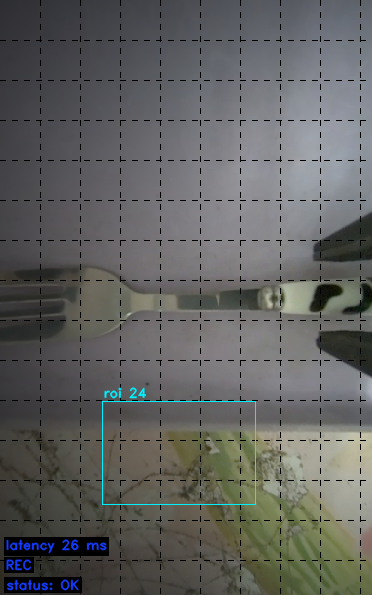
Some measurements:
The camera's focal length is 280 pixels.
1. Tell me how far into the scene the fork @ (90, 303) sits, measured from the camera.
89 mm
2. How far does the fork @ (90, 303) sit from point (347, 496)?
130 mm
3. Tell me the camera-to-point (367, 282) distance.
99 mm
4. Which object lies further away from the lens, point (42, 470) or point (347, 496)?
Point (347, 496)
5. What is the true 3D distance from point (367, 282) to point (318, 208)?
30 mm
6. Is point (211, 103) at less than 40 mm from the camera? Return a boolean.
False
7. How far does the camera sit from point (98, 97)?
85 mm
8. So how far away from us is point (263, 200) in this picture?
99 mm
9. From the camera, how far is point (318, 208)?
102 mm
